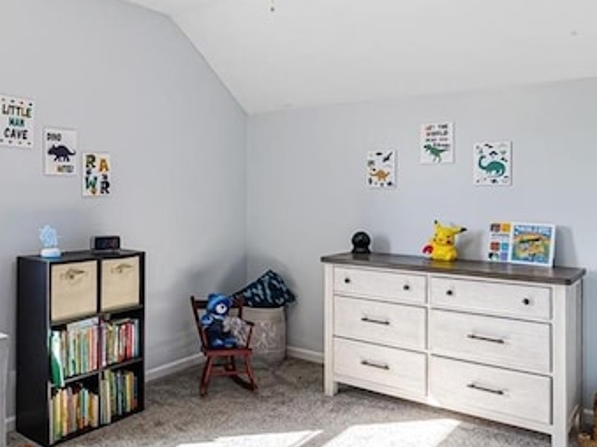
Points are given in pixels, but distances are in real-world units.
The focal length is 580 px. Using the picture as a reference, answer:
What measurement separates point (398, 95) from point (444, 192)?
2.37ft

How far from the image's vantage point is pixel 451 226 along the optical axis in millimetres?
3773

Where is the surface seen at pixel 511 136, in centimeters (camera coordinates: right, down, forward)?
(124, -51, 360)

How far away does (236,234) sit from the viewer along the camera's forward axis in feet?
15.0

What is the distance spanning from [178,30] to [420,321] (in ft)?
8.14

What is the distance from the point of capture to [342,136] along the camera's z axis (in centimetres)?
421

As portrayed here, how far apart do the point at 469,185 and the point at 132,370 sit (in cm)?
233

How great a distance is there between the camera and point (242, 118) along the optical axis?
4.59 m

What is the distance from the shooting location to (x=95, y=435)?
2878 millimetres

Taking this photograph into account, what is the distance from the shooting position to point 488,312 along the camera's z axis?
312 centimetres

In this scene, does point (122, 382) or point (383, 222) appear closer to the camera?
point (122, 382)

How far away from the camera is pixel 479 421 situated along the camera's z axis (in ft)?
10.8

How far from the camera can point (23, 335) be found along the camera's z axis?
2.85 meters

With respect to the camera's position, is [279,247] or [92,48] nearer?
[92,48]

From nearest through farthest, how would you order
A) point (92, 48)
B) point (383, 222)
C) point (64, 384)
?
1. point (64, 384)
2. point (92, 48)
3. point (383, 222)

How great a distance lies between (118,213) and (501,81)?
2.43 meters

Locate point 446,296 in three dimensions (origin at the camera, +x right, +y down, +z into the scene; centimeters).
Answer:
(79, 40, 324)

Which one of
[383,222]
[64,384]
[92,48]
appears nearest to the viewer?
[64,384]

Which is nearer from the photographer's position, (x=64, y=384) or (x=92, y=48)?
(x=64, y=384)

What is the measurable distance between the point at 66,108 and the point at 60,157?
28 centimetres

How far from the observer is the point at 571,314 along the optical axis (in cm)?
302

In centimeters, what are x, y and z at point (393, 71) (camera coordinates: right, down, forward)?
(59, -96, 380)

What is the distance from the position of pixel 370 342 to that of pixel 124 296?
1.48 m
